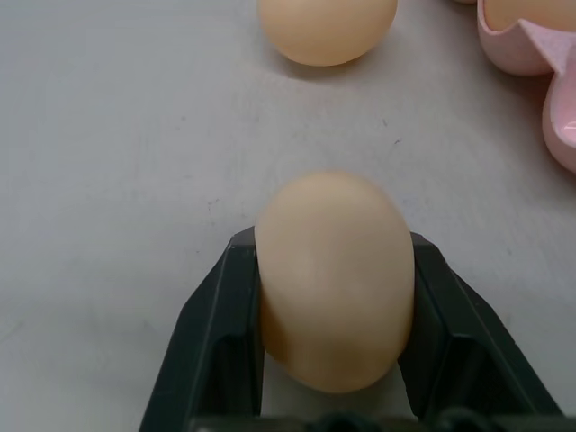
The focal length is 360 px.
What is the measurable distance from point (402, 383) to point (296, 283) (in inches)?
1.53

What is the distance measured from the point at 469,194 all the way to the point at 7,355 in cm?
13.9

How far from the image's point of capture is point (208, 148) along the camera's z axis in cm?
12.0

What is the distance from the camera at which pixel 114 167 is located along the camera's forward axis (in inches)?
4.62

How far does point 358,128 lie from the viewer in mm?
123

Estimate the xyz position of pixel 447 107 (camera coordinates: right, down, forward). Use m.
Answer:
(0.057, -0.040, 0.127)

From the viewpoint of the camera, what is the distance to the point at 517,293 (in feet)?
0.314

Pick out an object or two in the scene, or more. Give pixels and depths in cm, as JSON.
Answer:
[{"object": "egg", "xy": [336, 280], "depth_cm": 6.5}]

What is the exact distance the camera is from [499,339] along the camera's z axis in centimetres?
6.1

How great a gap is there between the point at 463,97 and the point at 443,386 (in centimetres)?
10.5

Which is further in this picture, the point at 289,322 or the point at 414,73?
the point at 414,73

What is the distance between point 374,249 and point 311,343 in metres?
0.021

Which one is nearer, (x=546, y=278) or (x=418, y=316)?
(x=418, y=316)

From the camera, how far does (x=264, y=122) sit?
0.410ft

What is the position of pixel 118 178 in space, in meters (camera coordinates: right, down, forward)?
(-0.056, -0.013, 0.116)

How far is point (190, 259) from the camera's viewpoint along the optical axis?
101 mm

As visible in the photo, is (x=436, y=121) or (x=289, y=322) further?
(x=436, y=121)

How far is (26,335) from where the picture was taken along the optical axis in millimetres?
95
